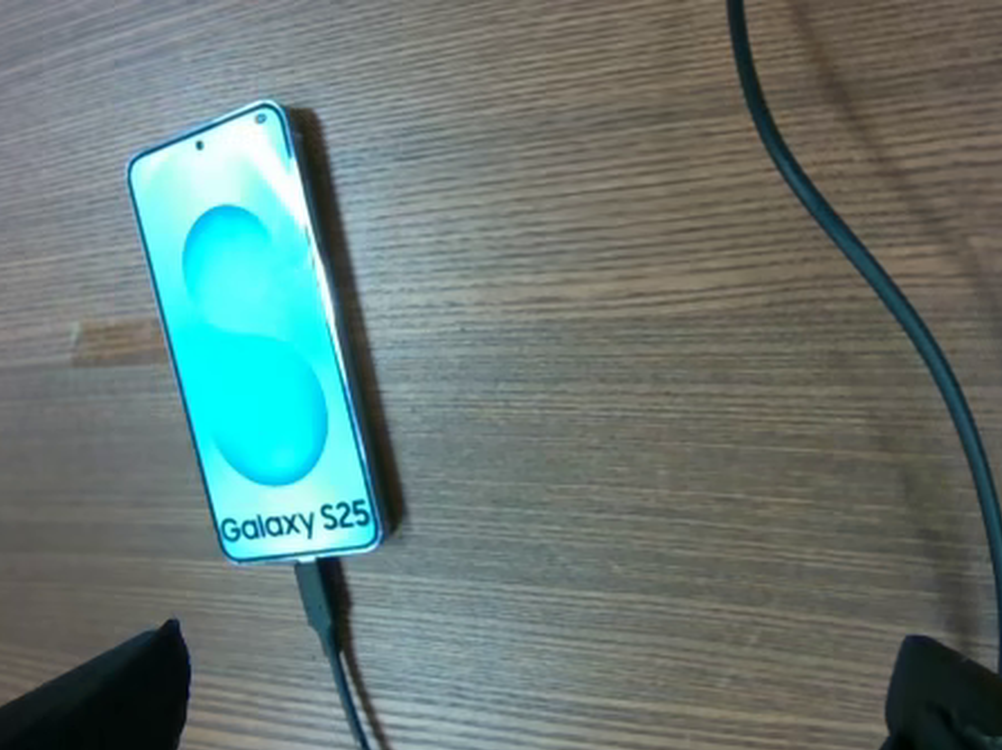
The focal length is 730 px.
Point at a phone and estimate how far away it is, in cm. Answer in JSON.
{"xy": [228, 223], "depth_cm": 23.7}
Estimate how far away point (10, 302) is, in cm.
28.6
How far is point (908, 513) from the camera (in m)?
0.192
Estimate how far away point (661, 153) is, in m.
0.199
